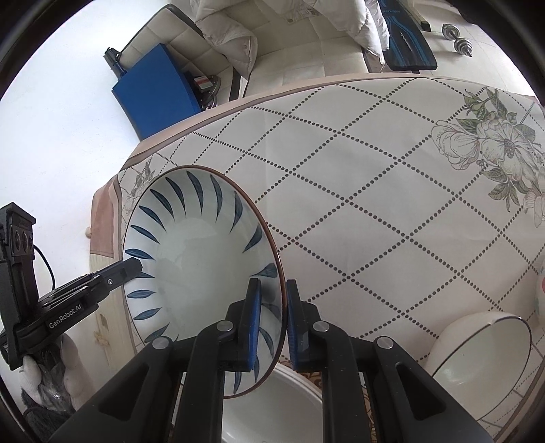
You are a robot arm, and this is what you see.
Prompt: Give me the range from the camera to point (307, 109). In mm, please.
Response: 192

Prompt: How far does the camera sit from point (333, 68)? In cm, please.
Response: 46

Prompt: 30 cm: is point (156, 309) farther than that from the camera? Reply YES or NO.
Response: NO

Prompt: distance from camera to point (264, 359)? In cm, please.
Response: 11

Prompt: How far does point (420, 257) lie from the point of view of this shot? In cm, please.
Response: 14

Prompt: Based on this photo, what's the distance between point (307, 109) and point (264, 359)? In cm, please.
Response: 23

